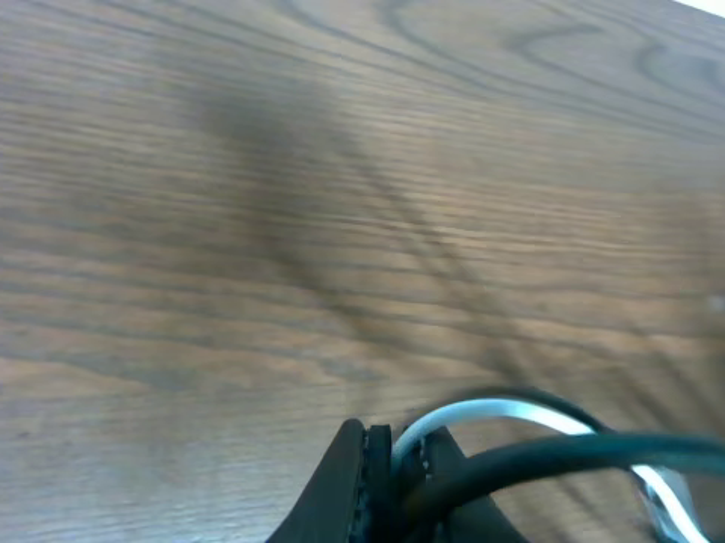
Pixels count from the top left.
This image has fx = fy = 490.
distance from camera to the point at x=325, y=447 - 25 cm
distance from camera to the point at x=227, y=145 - 27 cm
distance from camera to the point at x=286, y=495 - 23 cm
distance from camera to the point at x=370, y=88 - 31 cm
